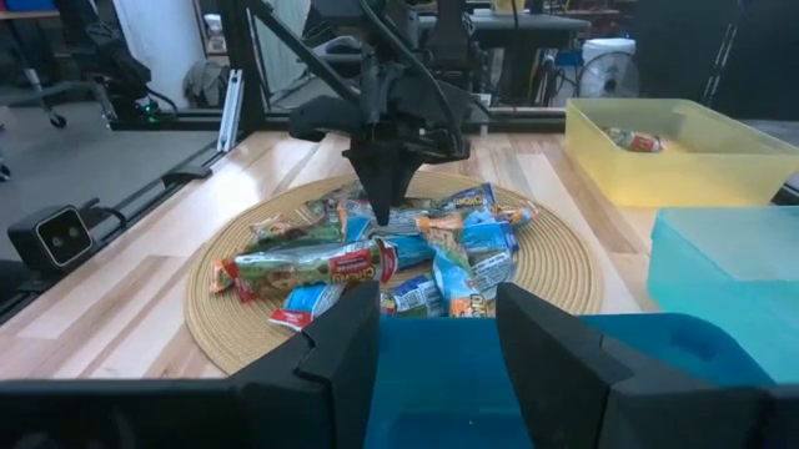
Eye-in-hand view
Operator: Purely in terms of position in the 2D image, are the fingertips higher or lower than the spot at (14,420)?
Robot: higher
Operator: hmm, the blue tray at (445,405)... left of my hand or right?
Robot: right
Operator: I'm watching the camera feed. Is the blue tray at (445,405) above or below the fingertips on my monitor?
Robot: below
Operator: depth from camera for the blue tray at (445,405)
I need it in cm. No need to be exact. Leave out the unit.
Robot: 23
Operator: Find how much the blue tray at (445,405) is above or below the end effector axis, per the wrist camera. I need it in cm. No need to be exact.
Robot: down: 12
